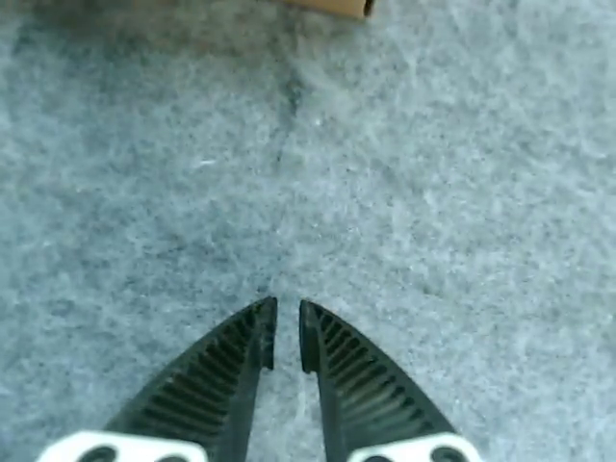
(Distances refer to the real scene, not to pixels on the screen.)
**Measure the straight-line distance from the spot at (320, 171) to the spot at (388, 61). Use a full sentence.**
Measured point to point, the spot at (320, 171) and the spot at (388, 61) are 4.5 cm apart.

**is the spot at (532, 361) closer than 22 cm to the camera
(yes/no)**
Yes.

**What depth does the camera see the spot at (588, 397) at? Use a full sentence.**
Seen from the camera, the spot at (588, 397) lies at a depth of 13.8 cm.

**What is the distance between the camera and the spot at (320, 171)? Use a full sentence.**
The spot at (320, 171) appears at a camera distance of 14.0 cm.

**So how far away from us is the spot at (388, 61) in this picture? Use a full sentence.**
In camera coordinates, the spot at (388, 61) has a depth of 14.6 cm.

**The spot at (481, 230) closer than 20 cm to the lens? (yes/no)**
Yes.

